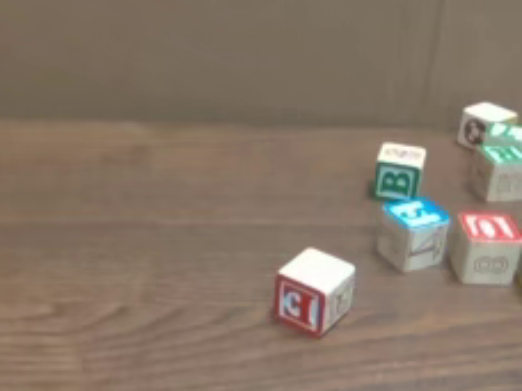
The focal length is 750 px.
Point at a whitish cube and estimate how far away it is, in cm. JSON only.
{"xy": [415, 220], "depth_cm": 43.5}
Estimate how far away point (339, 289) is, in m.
0.376
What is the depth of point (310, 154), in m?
0.574
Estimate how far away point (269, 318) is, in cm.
39.7
